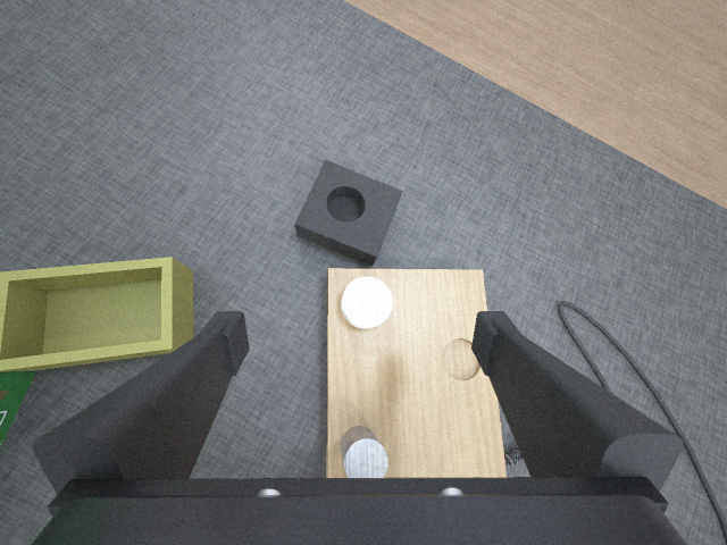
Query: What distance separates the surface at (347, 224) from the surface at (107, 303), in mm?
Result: approximately 164 millimeters
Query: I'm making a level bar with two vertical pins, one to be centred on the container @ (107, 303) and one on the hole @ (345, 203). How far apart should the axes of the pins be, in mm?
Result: approximately 166 millimeters
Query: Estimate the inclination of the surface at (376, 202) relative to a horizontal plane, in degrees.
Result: approximately 0°
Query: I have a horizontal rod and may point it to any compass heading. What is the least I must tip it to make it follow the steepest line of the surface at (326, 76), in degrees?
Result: approximately 0°
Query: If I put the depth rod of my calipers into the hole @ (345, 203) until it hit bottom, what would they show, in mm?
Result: approximately 15 millimeters
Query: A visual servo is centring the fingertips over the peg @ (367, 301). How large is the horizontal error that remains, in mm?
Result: approximately 27 millimeters
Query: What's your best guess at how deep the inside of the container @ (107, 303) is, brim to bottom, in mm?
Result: approximately 27 millimeters
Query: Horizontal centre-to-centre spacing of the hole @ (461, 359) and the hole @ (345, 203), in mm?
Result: approximately 132 millimeters
